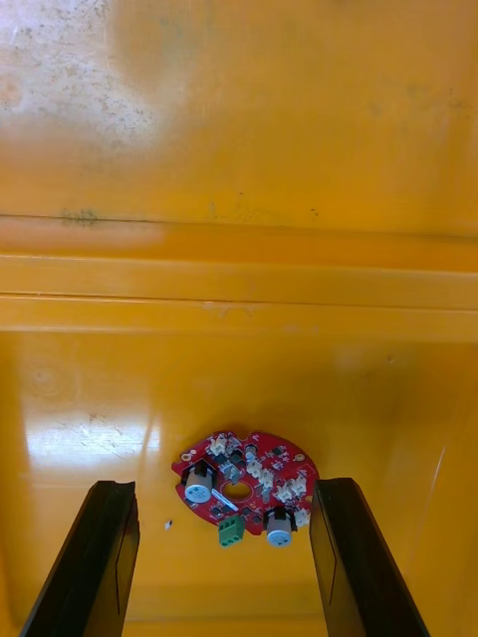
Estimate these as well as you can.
Prompt: In this picture, how far from the camera is the point at (98, 290)?
Response: 14.4 centimeters.

Prompt: how far away is the point at (254, 541) from the round red circuit board near (242, 487)
Response: 5.5 centimeters.

Prompt: please estimate depth for the round red circuit board near (242, 487)
Response: 25.5 centimeters.

Prompt: Between the point at (254, 541) and the point at (20, 57), which is nearer the lens?
Response: The point at (20, 57).

Prompt: Please give distance of the point at (98, 290) from the point at (20, 57).
Response: 11.9 centimeters.

Prompt: the camera and the point at (225, 385) less than 15 centimeters apart? (Y/N)
Response: N.

Prompt: Depth to the point at (344, 255), please.
Response: 16.6 centimeters.

